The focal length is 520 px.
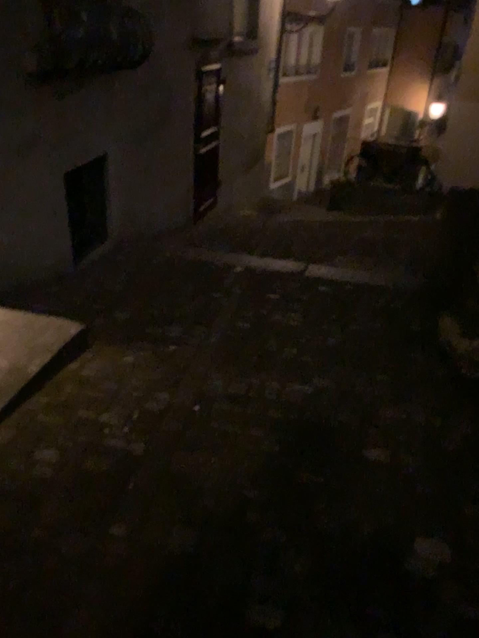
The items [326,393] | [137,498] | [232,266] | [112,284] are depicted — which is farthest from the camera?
[232,266]

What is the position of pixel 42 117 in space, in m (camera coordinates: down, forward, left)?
(-1.19, 3.17, 1.19)

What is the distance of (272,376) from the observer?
101 inches

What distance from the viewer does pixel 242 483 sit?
181cm

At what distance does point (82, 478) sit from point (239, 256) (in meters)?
3.16

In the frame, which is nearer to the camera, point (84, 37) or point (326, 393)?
point (326, 393)

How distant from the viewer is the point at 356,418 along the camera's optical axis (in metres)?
2.27

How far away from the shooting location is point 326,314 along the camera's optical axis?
3.47 m

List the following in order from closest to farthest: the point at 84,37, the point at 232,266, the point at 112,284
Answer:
1. the point at 84,37
2. the point at 112,284
3. the point at 232,266

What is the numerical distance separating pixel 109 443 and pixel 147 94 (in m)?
3.74

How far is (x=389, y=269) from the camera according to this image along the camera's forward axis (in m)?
4.68

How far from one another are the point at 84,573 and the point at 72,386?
0.98m

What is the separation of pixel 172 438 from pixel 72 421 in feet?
1.31

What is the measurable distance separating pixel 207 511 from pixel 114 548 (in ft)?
1.01

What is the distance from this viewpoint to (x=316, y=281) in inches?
165

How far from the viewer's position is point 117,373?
8.00 ft

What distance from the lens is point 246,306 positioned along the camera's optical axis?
11.5ft

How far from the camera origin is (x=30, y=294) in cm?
323

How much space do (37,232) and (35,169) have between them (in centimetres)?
38

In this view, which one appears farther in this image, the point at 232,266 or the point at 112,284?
the point at 232,266

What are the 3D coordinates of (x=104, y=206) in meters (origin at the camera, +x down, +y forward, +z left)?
(-0.91, 4.51, 1.16)

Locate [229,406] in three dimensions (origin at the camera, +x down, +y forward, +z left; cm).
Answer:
(41, 228, 4)
